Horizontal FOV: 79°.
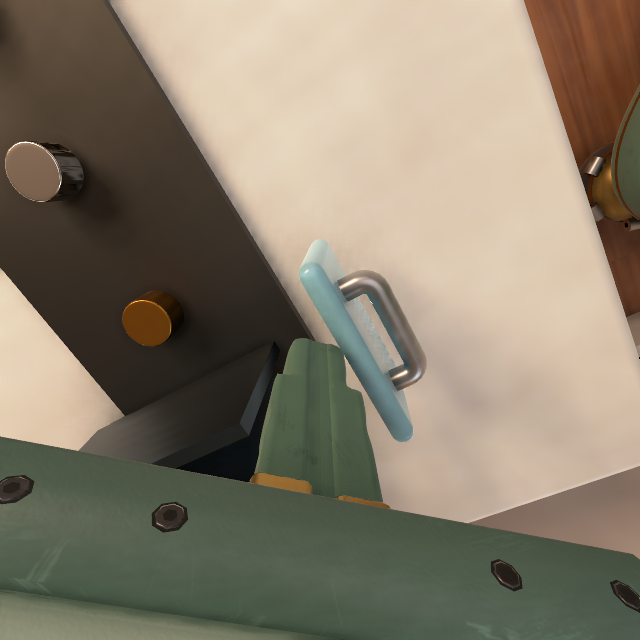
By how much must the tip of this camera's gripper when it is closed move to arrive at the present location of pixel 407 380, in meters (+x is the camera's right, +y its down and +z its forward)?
(0.041, 0.009, 0.017)

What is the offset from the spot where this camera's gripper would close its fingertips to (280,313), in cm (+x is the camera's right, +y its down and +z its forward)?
(-2.0, -2.1, 7.6)

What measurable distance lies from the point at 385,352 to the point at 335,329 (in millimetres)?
58

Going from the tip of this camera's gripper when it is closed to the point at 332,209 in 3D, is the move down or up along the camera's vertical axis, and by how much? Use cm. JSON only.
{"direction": "up", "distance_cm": 7.8}

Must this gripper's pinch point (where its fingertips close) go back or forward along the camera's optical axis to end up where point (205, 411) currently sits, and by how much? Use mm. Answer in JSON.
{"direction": "forward", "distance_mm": 39}

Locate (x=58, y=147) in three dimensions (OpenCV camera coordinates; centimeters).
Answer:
(-13.2, -8.7, 19.5)

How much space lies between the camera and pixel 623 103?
0.821 metres

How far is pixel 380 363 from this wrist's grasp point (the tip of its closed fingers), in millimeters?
31

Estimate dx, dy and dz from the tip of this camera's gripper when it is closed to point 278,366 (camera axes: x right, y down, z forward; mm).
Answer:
(-23, 12, 89)

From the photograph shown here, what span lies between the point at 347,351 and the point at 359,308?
38mm

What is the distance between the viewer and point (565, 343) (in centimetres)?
23.2

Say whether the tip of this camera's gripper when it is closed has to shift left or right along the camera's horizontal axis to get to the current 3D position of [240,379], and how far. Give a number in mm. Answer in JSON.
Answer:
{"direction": "left", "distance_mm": 39}

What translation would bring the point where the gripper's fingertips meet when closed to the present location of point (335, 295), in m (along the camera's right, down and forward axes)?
(0.009, -0.026, -0.008)

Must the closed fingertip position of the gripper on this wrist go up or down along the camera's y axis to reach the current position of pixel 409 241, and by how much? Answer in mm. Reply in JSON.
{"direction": "up", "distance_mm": 61}

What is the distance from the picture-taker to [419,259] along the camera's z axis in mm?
219

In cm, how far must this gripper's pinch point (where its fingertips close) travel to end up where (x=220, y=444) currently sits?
5.4

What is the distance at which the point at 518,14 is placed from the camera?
0.177 metres

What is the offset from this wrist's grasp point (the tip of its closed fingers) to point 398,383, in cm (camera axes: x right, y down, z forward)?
(3.7, 1.1, 1.8)

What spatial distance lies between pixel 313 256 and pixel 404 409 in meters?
0.075

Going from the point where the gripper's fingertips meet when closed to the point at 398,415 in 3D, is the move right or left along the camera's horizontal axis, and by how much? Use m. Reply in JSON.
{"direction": "right", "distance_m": 0.035}
